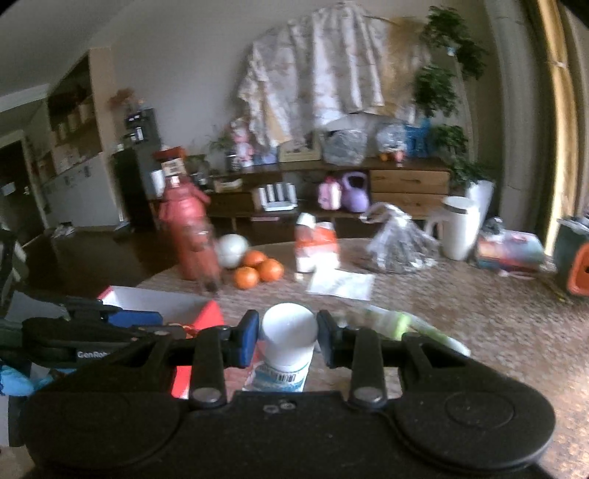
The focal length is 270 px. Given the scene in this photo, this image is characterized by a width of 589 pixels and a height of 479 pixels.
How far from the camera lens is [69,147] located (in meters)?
2.86

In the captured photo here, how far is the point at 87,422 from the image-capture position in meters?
0.04

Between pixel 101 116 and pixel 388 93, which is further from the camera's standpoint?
pixel 101 116

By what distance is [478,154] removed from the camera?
1.36 metres

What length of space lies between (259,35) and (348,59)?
0.74 metres

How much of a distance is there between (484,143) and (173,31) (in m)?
2.72

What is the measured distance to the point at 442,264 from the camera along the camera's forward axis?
56.8 cm

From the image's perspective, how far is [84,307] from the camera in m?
0.20

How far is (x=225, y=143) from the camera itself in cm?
208.6

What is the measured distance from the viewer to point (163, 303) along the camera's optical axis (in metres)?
0.45

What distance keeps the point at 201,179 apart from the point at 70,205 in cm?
257.3

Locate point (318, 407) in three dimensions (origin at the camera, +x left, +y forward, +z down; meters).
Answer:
(-0.007, 0.053, 0.034)

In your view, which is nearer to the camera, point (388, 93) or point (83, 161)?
point (388, 93)

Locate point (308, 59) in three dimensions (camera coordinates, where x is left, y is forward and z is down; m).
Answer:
(-0.136, 1.539, -1.314)

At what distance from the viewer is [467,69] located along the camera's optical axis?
1098 millimetres

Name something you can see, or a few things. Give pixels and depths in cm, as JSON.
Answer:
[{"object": "white-capped bottle", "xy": [289, 337], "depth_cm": 12.8}]

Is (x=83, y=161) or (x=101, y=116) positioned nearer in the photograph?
(x=101, y=116)

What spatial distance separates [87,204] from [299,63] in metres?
3.10
